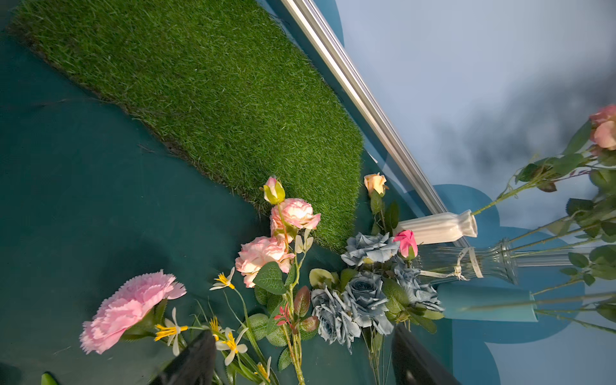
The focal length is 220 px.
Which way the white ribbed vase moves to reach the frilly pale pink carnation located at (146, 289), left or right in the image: left.
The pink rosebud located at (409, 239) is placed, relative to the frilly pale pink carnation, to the right in this shot.
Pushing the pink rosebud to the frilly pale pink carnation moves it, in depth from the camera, closer
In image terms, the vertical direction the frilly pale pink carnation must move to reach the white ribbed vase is up.
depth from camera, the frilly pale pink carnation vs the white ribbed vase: closer
